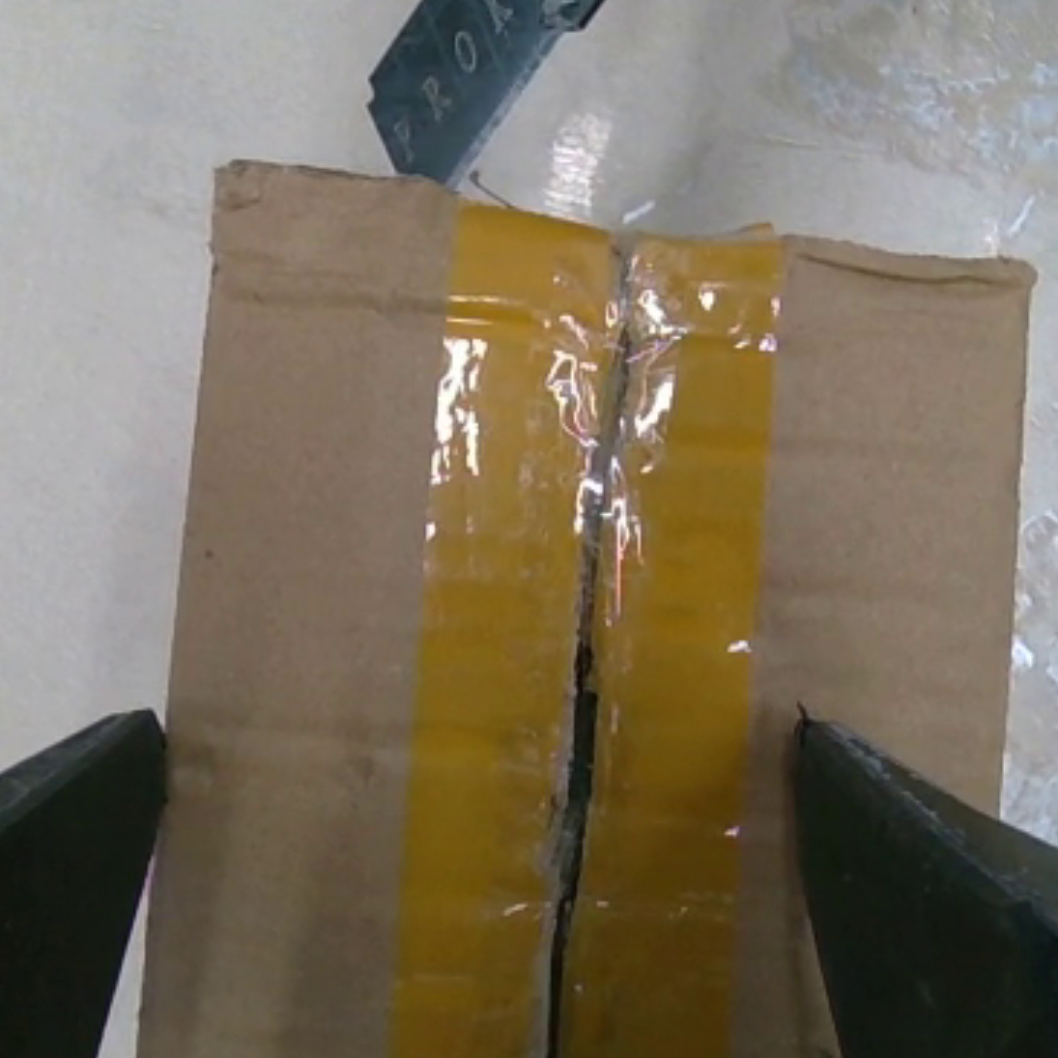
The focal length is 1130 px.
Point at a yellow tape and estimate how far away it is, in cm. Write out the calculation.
Pixel: (531, 279)
Endpoints: (414, 722), (567, 736)
Size in pixels = √((567 − 414)² + (736 − 722)²) = 154 px
Physical size ≈ 2.0 cm
Distance = focal length × physical size ÷ size in pixels = 1130 × 2.0 ÷ 154 = 14.7 cm
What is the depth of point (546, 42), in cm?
15.0
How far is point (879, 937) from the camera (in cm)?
11.2
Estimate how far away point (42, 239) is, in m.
0.29
